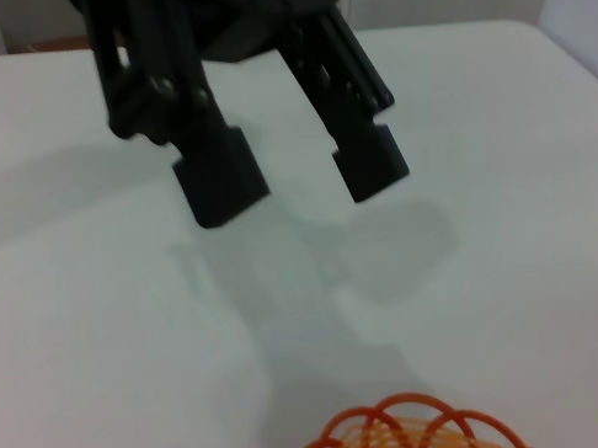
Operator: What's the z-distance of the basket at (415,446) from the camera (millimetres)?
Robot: about 301 mm
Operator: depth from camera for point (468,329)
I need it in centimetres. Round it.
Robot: about 41 cm
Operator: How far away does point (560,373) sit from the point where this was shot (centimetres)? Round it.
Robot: about 40 cm
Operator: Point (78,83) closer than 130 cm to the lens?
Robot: yes
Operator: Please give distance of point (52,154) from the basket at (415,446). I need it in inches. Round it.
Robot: about 13 in
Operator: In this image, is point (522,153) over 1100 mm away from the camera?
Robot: no
